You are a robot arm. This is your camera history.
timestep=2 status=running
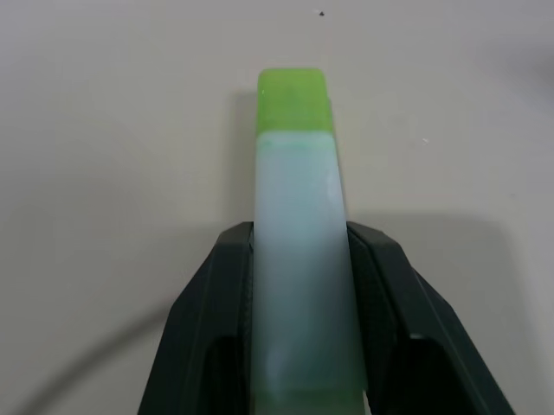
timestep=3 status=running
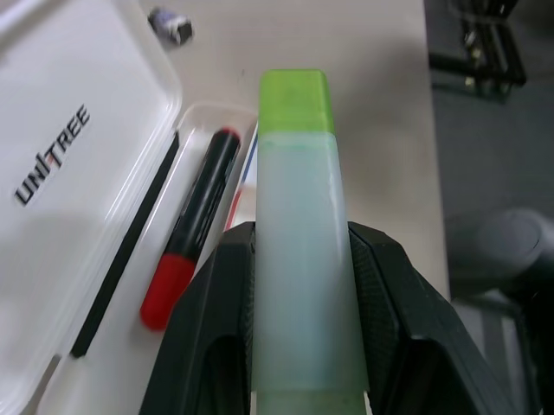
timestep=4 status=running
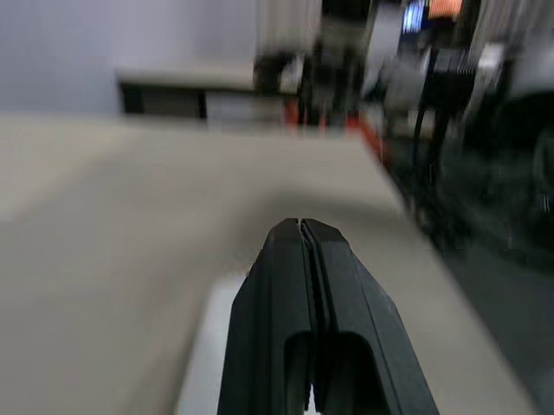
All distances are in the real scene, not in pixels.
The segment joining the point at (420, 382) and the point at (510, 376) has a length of 196 millimeters.
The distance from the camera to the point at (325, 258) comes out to 71 millimeters.
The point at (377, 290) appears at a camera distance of 68 millimeters.
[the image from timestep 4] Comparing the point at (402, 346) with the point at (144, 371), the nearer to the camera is the point at (402, 346).
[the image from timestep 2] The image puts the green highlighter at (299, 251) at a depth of 85 millimeters.
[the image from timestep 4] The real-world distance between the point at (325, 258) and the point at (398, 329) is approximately 19 millimeters.
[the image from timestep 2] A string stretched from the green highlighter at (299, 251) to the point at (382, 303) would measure 25 millimeters.
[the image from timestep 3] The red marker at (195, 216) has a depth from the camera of 187 millimeters.
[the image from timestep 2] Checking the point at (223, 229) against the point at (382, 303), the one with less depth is the point at (382, 303).
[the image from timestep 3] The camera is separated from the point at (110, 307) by 163 millimeters.
